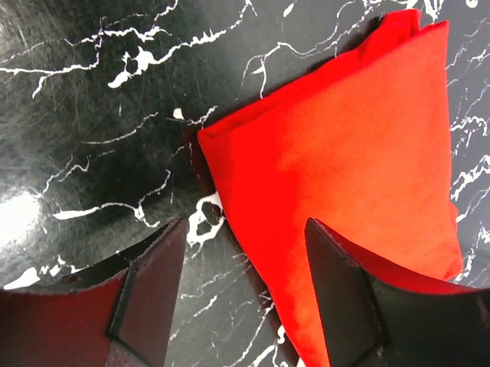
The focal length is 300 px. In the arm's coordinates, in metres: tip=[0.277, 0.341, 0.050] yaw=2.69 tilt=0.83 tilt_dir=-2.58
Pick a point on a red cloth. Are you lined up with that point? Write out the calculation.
Red cloth: pixel (346, 148)
Going straight down, the gripper lands at: (211, 207)
Gap right in the image ≈ 0.082 m
Gap up in the image ≈ 0.034 m
Image right, in the arm's axes = (cos(yaw), sin(yaw)) = (cos(2.69), sin(2.69)) = (-0.900, 0.436)
Image up, in the arm's axes = (-sin(yaw), cos(yaw)) = (-0.436, -0.900)
Move = gap right × image right + gap up × image up = 0.082 × (-0.900, 0.436) + 0.034 × (-0.436, -0.900) = (-0.089, 0.005) m
Target = tip + move = (0.277, 0.341) + (-0.089, 0.005) = (0.188, 0.346) m
Distance to move = √((-0.089)² + 0.005²) = 0.089 m
Lined up (within 0.02 m)? 0.089 ≥ 0.02, so no
